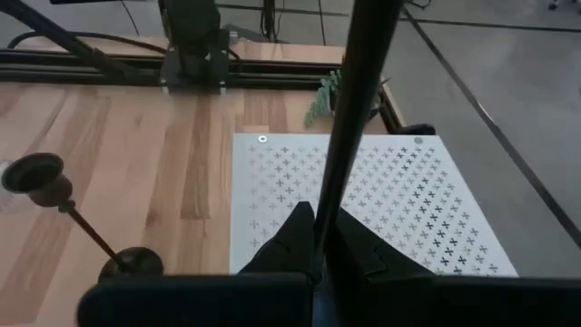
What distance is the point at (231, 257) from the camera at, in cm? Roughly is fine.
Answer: approx. 22 cm
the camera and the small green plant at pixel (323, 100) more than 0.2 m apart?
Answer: yes
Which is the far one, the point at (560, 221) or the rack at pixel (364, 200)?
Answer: the point at (560, 221)
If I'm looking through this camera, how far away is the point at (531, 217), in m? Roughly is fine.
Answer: approx. 1.53 m
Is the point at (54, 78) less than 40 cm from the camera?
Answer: no
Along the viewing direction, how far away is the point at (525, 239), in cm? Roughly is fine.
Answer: approx. 144 cm
